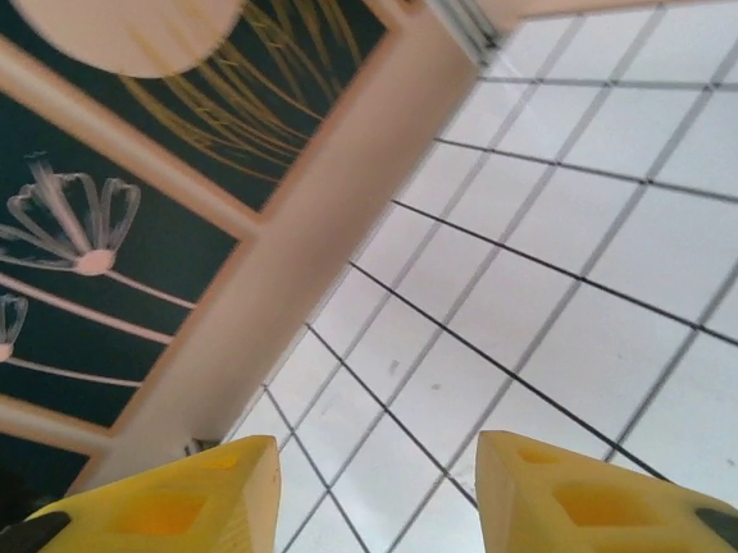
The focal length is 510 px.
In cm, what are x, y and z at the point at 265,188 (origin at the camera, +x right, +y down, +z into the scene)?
(-13.7, -11.7, 67.0)

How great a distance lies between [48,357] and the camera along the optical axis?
1.979 feet

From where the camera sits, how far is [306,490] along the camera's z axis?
1.738ft

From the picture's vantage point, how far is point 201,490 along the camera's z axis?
0.070 m

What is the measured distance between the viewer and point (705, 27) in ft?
1.523

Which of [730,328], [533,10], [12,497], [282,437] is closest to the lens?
[12,497]

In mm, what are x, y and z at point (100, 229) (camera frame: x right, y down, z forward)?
(-315, -55, 588)

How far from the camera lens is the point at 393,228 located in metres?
0.646

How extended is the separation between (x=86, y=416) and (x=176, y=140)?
373mm

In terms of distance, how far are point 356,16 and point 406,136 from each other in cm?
17.7

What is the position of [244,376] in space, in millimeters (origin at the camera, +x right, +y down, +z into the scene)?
(-182, 146, 737)

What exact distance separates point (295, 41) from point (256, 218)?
22.9 centimetres

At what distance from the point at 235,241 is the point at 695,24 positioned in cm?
55.9

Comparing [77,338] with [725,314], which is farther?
[77,338]

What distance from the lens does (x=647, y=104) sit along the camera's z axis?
468 millimetres

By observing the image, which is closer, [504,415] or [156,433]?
[504,415]

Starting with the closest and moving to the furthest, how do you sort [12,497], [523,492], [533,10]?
1. [523,492]
2. [12,497]
3. [533,10]

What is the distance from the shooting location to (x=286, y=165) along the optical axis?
674mm

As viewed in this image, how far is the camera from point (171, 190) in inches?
24.12

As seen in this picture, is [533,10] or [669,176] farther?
[533,10]

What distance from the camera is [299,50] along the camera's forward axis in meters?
0.634

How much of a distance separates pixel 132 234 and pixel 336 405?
1.046 ft

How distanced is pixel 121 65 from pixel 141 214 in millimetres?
167
